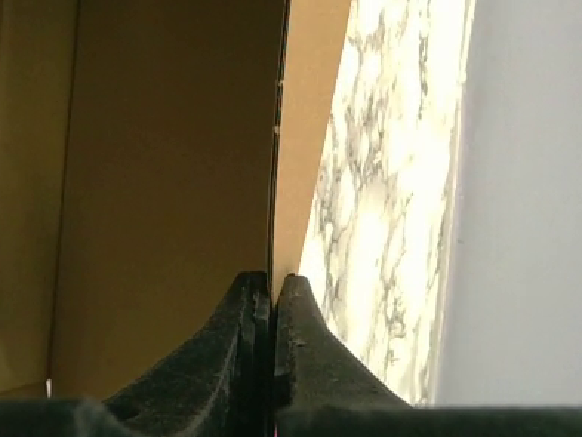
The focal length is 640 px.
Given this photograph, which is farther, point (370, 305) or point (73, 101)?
point (370, 305)

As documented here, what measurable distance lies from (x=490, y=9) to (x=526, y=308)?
297 mm

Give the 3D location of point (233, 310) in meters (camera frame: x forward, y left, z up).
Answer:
(0.109, 0.010, -0.015)

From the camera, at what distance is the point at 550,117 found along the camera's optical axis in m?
0.567

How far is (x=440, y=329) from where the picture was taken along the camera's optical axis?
2.313ft

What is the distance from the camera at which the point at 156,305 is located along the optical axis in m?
0.182

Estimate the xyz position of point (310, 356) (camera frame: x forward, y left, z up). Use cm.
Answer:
(8.9, -0.3, -1.9)

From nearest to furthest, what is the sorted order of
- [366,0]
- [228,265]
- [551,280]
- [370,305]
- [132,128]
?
[228,265] < [132,128] < [366,0] < [370,305] < [551,280]

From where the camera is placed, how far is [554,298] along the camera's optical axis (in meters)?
0.628

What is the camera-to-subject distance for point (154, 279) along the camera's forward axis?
18.2cm

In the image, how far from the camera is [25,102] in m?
0.201

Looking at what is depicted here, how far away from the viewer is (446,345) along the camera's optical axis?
2.386 ft

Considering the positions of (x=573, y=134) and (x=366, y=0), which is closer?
(x=366, y=0)

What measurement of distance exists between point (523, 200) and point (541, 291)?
0.310 ft

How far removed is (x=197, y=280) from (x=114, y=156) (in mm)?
48

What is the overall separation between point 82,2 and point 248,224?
0.308 feet

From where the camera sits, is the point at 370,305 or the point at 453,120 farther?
the point at 453,120

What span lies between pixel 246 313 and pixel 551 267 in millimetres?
572

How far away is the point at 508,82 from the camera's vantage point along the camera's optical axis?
58.0 cm

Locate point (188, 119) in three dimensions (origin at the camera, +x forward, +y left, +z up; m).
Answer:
(0.171, 0.027, 0.027)

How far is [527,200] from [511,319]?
0.441 feet

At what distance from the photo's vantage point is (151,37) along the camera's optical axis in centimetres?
17.8

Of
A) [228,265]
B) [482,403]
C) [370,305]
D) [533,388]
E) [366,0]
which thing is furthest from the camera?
[533,388]
